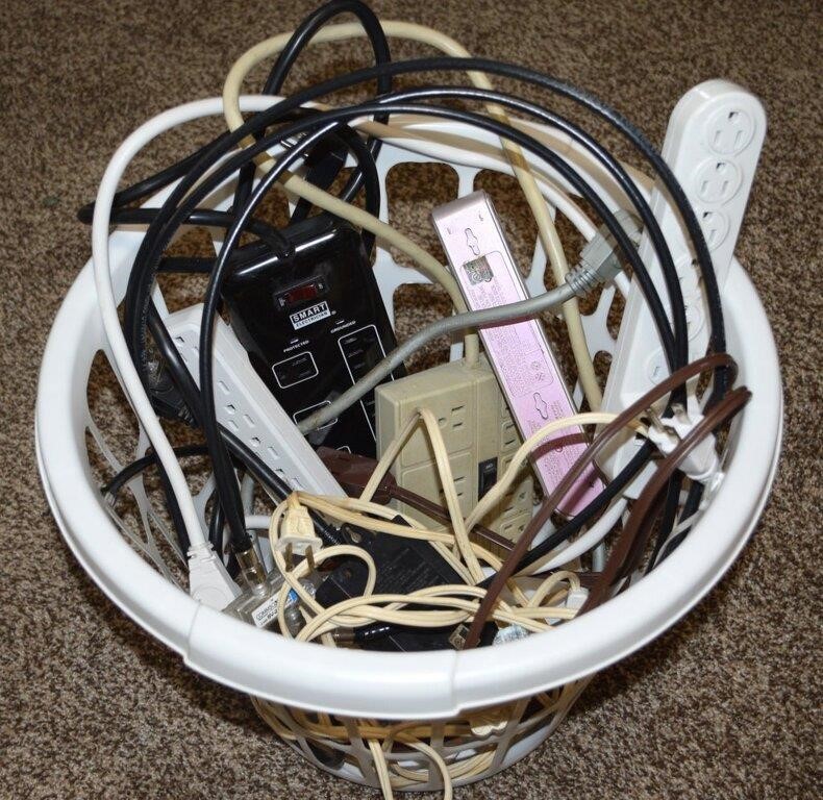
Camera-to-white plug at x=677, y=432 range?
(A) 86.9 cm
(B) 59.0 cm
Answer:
(A)
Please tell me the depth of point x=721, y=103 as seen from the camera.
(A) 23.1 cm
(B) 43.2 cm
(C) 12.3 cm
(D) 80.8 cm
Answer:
(D)
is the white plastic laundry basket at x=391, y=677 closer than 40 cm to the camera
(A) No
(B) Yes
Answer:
(A)
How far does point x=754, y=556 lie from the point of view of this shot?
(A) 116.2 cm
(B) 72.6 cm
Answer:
(A)
